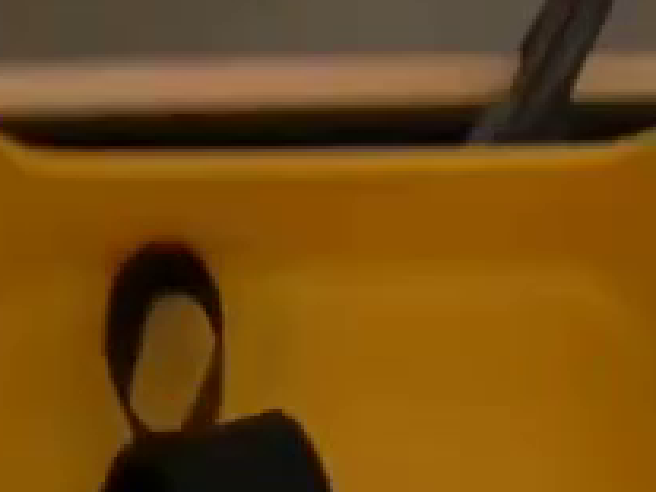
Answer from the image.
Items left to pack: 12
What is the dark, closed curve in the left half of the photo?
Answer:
It looks like a loop of dark strap or cord, joined to a black object below it.
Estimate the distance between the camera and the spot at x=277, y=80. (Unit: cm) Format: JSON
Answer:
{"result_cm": 28}
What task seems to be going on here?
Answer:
It's hard to be sure, but it may be handling a dark object with a loop at or in a yellow-orange container.
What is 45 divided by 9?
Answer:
5
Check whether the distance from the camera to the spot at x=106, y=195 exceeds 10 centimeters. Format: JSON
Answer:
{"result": true}
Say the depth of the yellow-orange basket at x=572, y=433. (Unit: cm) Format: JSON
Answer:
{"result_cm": 26}
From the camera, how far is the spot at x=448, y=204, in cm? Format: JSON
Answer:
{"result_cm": 24}
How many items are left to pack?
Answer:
There are 12 items left to pack.
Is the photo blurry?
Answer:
Yes, the photo is quite blurry.
